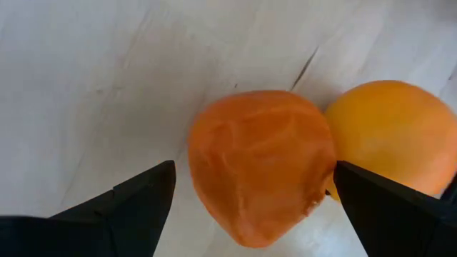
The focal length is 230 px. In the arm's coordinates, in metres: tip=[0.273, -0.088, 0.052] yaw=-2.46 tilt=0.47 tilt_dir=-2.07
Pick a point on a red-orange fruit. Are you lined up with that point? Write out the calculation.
Red-orange fruit: at (260, 164)
Spot straight below the gripper: (251, 171)
Error right in the image ≈ -0.005 m (as if seen from straight overhead; perspective puts the point's pixel right of the landing spot)
Error up in the image ≈ 0.008 m
Image right, in the arm's axes = (cos(yaw), sin(yaw)) = (cos(-2.46), sin(-2.46)) = (-0.777, -0.630)
Image up, in the arm's axes = (-sin(yaw), cos(yaw)) = (0.630, -0.777)
Move = error right · image right + error up · image up = -0.005 · (-0.777, -0.630) + 0.008 · (0.630, -0.777) = (0.009, -0.003) m
Goal = tip + move = (0.273, -0.088) + (0.009, -0.003) = (0.282, -0.091) m
Distance to move = √(0.009² + (-0.003)²) = 0.009 m
Lined up (within 0.02 m)? 0.009 < 0.02, so yes
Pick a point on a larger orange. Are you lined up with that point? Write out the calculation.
Larger orange: at (393, 142)
Spot straight below the gripper: (251, 171)
Error right in the image ≈ 0.078 m
Error up in the image ≈ 0.009 m
Image right, in the arm's axes = (cos(yaw), sin(yaw)) = (cos(-2.46), sin(-2.46)) = (-0.777, -0.630)
Image up, in the arm's axes = (-sin(yaw), cos(yaw)) = (0.630, -0.777)
Move = error right · image right + error up · image up = 0.078 · (-0.777, -0.630) + 0.009 · (0.630, -0.777) = (-0.055, -0.056) m
Goal = tip + move = (0.273, -0.088) + (-0.055, -0.056) = (0.218, -0.144) m
Distance to move = √((-0.055)² + (-0.056)²) = 0.078 m
Lined up (within 0.02 m)? 0.078 ≥ 0.02, so no
